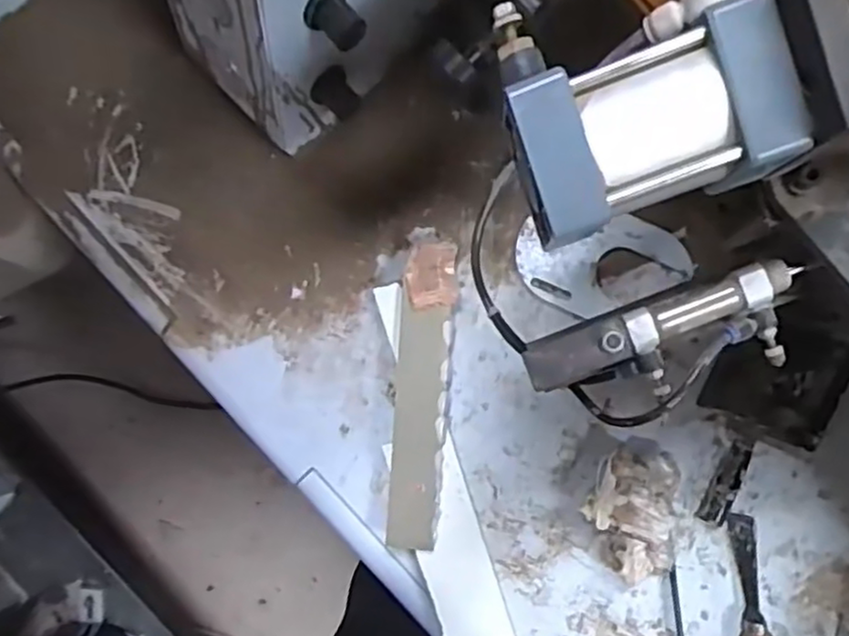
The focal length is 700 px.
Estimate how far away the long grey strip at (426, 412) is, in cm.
71.0
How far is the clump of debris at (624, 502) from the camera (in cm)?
68.4
